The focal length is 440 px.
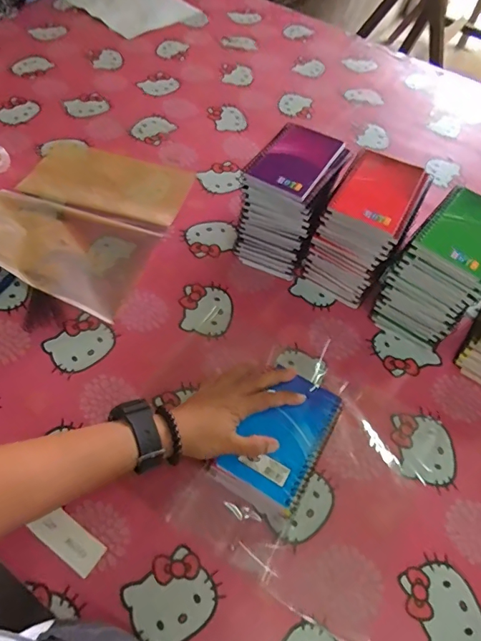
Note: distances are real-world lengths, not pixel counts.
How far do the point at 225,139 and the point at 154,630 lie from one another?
740mm

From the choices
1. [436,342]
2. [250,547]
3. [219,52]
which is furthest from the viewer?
[219,52]

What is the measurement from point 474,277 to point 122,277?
0.441m

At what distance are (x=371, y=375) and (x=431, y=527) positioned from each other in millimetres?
179

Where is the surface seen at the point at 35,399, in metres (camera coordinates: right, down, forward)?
(-0.238, 0.092, 0.514)

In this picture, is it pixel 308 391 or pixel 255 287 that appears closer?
pixel 308 391

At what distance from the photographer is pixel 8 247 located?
1.988 feet

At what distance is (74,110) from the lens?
2.712 ft

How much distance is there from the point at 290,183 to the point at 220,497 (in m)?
0.368

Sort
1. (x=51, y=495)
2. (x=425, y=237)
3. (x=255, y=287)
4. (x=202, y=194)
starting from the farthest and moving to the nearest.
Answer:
(x=202, y=194), (x=255, y=287), (x=425, y=237), (x=51, y=495)

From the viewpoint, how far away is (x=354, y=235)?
20.86 inches

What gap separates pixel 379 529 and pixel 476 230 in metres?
0.345

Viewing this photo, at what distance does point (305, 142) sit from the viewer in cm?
57.5

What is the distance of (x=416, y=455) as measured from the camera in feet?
1.678

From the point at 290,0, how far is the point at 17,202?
6.685 feet

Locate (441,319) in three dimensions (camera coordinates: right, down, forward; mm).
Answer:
(245, -1, 541)

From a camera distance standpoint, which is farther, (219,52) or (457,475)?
(219,52)

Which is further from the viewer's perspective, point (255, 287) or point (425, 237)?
point (255, 287)

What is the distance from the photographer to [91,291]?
0.598 meters

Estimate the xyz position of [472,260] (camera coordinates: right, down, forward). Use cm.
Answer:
(25.2, -6.6, 48.2)

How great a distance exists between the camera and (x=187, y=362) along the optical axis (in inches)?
21.83

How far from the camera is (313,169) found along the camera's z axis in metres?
0.547

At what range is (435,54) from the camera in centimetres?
194.2
